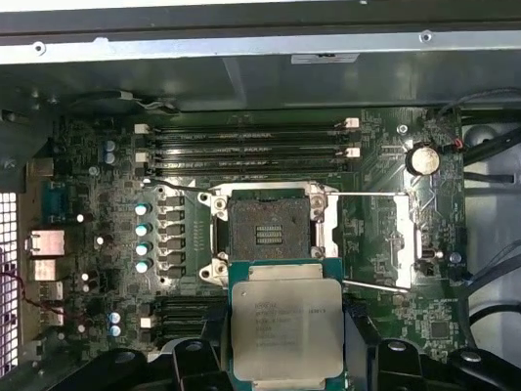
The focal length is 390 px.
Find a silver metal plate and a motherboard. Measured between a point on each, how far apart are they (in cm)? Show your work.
Silver metal plate: at (286, 321), depth ≈ 14.9 cm
Motherboard: at (158, 202), depth ≈ 28.4 cm
Gap across the image ≈ 9.1 cm
Depth gap = 28.4 − 14.9 = 13.5 cm
Total distance = √(gap across the image² + depth gap²) = √(9.1² + 13.5²) = 16.3 cm
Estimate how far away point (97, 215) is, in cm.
28.6
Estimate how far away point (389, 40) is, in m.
0.14
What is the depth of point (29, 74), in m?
0.19
